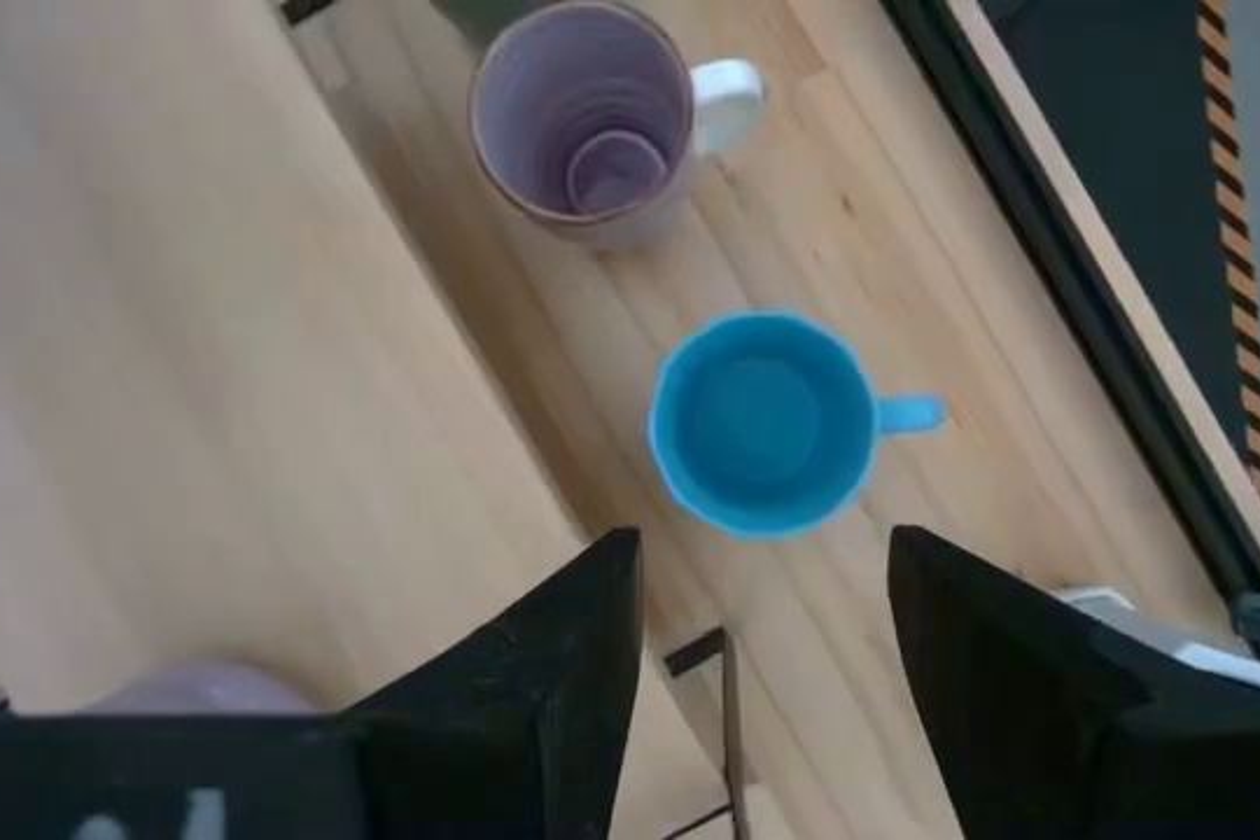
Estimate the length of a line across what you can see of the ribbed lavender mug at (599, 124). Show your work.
Real size ≈ 8.9 cm
Edge pixels: (480, 70), (692, 166)
Apparent size = √((692 - 480)² + (166 - 70)²) = 233 px
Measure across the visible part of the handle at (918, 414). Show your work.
Real size ≈ 2.7 cm
Edge pixels: (878, 414), (943, 414)
Apparent size = 943 - 878 = 65 px
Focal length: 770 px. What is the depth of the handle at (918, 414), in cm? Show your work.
Distance from the camera = focal length · real size / apparent size = 770 · 2.7 / 65 = 32.0 cm
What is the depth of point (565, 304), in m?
0.39
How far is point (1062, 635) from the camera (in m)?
0.07
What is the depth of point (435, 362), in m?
0.24
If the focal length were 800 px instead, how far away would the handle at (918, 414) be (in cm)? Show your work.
Distance from the camera = focal length · real size / apparent size = 800 · 2.7 / 65 = 33.2 cm
